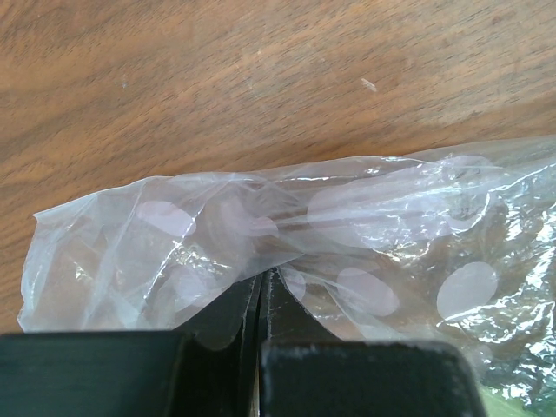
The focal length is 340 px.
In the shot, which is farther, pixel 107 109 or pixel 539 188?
pixel 107 109

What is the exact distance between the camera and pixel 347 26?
108 millimetres

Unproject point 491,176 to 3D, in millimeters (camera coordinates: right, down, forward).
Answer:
(71, -12, 114)

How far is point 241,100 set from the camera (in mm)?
124

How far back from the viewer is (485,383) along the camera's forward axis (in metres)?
0.140

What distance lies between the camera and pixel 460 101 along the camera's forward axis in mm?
109

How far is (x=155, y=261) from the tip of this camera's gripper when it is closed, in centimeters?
5.1

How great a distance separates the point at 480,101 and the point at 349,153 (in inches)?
1.77

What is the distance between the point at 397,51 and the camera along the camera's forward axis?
10.7 cm

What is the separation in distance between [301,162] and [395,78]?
43 mm

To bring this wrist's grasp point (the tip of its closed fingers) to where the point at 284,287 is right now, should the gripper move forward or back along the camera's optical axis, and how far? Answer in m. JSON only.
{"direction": "back", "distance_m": 0.039}

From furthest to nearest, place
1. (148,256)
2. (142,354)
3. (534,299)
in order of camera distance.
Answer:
(148,256)
(534,299)
(142,354)

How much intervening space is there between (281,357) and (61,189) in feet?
0.549

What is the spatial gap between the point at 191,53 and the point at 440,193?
0.102 metres

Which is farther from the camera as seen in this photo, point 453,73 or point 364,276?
point 364,276

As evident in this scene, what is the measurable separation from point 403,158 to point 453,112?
0.021m

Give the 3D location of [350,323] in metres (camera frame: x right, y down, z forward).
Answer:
(0.029, 0.049, 0.147)

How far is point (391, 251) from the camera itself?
13.3 centimetres

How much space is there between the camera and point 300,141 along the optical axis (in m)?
0.126

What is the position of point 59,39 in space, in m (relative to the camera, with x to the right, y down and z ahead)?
(-0.087, -0.067, 0.130)

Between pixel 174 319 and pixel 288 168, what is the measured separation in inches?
3.56

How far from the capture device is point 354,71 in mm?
112

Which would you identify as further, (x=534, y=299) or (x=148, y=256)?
(x=148, y=256)

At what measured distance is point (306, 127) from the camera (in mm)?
123

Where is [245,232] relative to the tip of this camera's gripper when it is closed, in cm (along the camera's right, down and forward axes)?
(-0.8, -1.6, -0.8)

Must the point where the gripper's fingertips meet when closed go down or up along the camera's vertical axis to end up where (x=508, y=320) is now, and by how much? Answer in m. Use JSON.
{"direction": "down", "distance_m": 0.019}

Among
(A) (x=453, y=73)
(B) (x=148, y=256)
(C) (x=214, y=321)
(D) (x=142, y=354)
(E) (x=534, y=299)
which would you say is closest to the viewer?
(D) (x=142, y=354)
